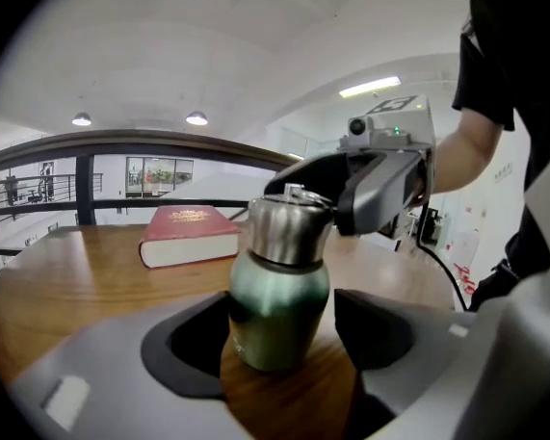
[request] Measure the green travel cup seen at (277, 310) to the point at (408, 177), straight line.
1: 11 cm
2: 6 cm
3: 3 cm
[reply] 1: 11 cm
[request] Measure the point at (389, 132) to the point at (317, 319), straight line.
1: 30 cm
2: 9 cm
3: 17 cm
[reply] 3: 17 cm
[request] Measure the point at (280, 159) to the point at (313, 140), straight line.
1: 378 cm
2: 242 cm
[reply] 1: 378 cm
